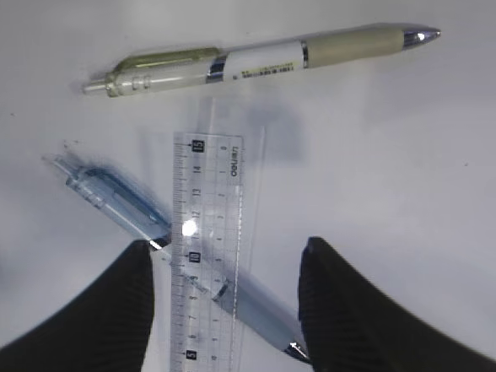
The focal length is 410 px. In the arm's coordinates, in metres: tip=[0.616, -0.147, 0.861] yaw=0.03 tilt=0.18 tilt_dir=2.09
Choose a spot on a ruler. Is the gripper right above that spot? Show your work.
Ruler: at (207, 160)
Spot straight below the gripper: (231, 189)
Error right in the picture ≈ -0.010 m
Error up in the picture ≈ 0.012 m
Picture right, in the arm's axes = (cos(yaw), sin(yaw)) = (cos(0.03), sin(0.03)) = (1.000, 0.030)
Picture up, in the arm's axes = (-sin(yaw), cos(yaw)) = (-0.030, 1.000)
Move = error right × picture right + error up × picture up = -0.010 × (1.000, 0.030) + 0.012 × (-0.030, 1.000) = (-0.010, 0.012) m
New position = tip + move = (0.616, -0.147) + (-0.010, 0.012) = (0.606, -0.135) m
Length of the move = √((-0.010)² + 0.012²) = 0.016 m
Lined up (within 0.02 m)? 0.016 < 0.02, so yes
